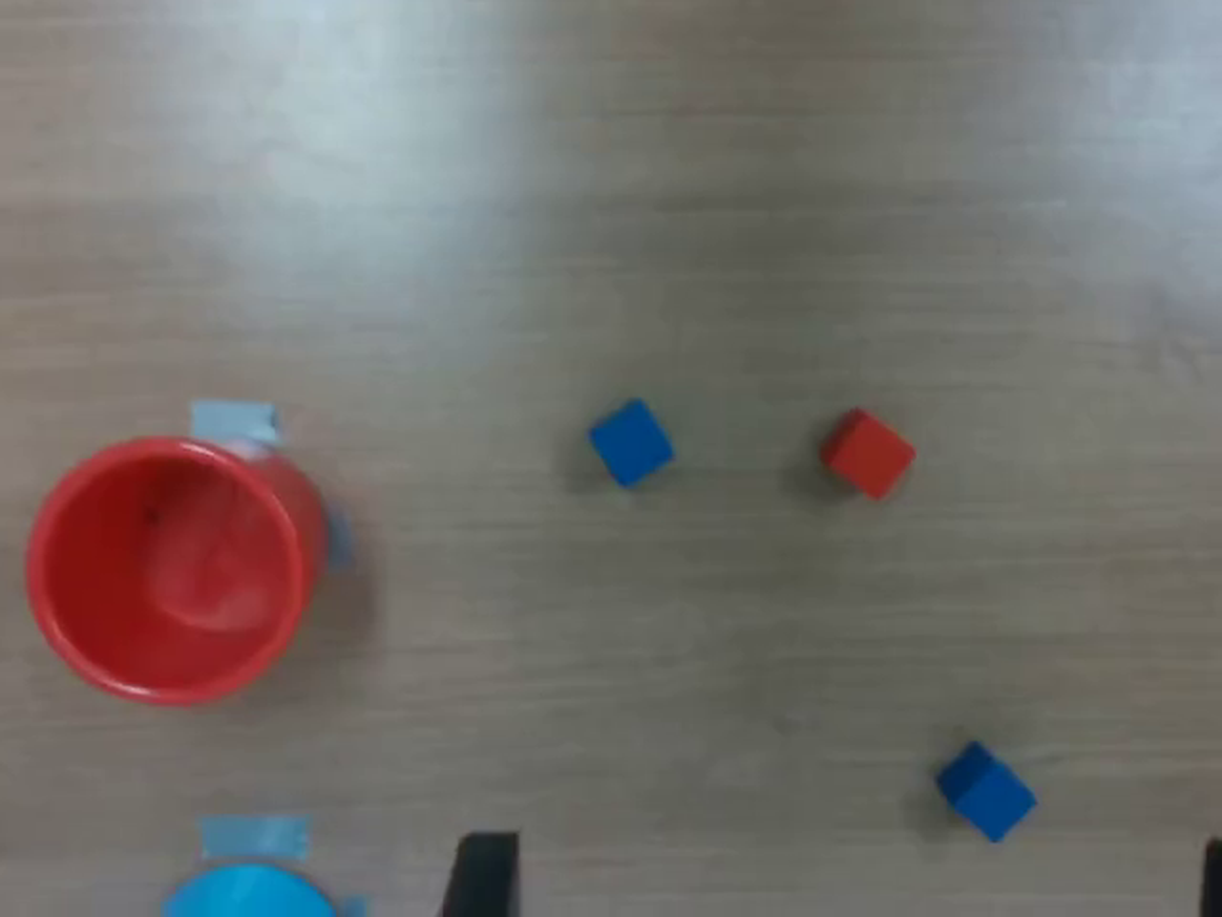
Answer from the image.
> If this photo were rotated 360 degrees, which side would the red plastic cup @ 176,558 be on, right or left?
left
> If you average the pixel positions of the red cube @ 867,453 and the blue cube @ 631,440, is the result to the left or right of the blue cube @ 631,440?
right
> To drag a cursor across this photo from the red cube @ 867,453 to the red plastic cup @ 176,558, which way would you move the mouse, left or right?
left
